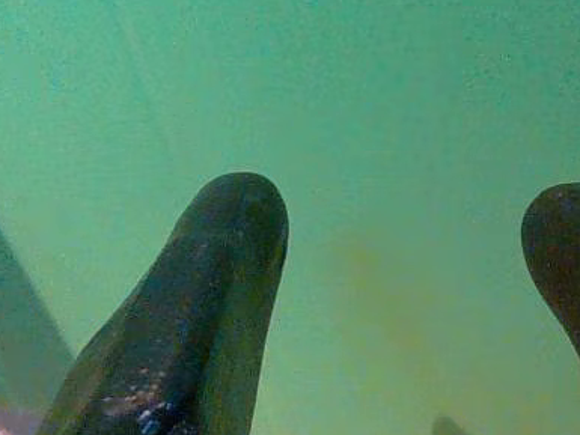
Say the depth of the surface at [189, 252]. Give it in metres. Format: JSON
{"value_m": 0.075}
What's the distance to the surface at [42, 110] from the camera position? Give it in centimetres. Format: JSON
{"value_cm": 16.1}
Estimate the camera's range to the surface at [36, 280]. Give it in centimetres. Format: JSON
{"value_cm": 20.4}
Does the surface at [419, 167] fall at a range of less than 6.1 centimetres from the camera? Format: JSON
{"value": false}
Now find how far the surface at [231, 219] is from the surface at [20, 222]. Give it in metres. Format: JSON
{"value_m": 0.127}
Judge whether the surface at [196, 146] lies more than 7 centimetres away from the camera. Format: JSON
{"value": true}
